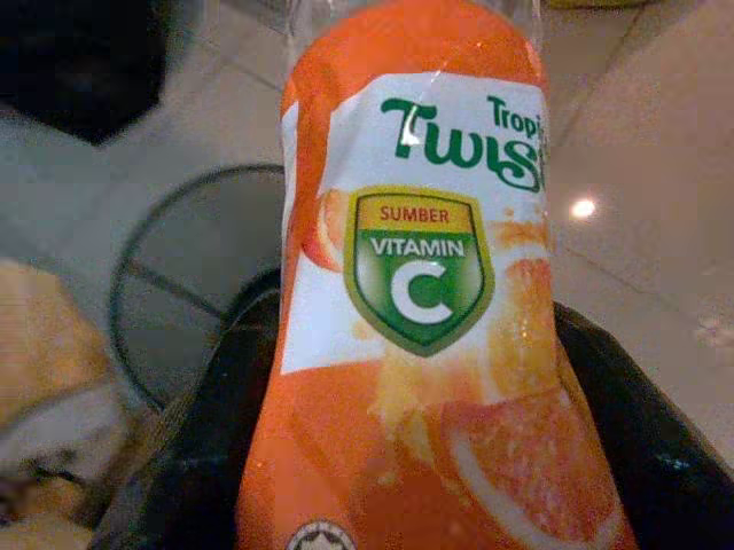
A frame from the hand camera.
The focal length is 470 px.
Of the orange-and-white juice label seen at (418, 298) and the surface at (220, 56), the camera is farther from the surface at (220, 56).
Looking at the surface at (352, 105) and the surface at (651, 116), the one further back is the surface at (651, 116).
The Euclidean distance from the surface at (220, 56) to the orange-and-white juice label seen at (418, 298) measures 88.6 cm.
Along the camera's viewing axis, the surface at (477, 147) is 7.4 cm out.
